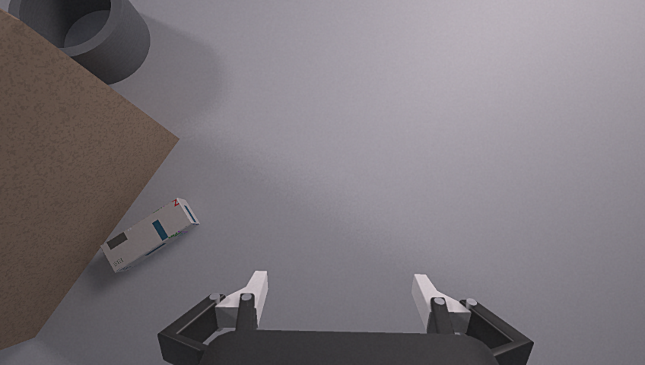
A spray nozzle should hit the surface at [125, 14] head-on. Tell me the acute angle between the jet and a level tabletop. around 0 degrees
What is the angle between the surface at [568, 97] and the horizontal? around 0 degrees
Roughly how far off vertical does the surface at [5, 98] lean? around 0 degrees
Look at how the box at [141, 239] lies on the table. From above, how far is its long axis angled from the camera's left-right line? around 34 degrees
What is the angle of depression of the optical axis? around 80 degrees
